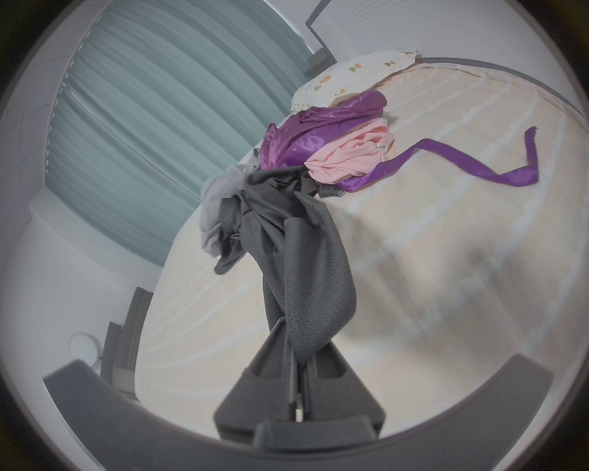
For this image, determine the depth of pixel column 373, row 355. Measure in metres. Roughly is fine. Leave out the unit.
0.10
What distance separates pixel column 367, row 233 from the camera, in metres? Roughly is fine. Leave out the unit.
0.17
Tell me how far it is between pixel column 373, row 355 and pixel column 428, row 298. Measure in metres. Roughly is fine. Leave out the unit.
0.07
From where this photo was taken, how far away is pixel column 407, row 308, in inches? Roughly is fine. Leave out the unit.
4
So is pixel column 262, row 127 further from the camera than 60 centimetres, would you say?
Yes.
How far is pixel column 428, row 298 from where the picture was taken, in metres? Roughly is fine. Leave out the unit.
0.10
